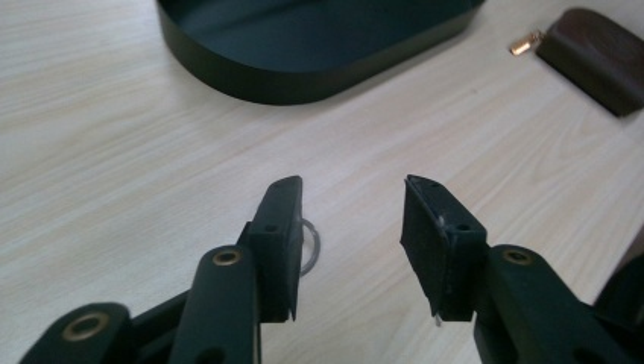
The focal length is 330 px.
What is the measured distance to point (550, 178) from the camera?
0.769 ft

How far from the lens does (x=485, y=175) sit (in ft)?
0.726

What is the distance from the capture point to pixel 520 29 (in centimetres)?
31.9

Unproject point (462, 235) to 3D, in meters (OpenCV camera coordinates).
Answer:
(0.031, 0.012, 0.072)

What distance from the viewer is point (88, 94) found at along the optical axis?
18.0cm

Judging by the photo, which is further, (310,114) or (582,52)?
(582,52)

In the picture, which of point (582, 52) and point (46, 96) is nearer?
point (46, 96)

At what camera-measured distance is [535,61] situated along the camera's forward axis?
0.299 metres

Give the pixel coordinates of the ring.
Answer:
(309, 244)

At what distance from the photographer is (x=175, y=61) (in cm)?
20.3

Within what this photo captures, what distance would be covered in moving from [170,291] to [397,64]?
212 mm

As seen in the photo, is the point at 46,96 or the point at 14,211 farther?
the point at 46,96

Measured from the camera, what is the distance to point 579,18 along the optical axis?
302 mm

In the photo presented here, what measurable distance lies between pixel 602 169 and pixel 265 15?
0.280 meters

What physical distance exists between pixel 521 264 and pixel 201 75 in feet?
0.622

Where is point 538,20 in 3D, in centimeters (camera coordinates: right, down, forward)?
(22.3, -16.7, 33.7)

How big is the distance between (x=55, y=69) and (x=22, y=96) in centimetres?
2.3

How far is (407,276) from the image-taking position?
17.5cm
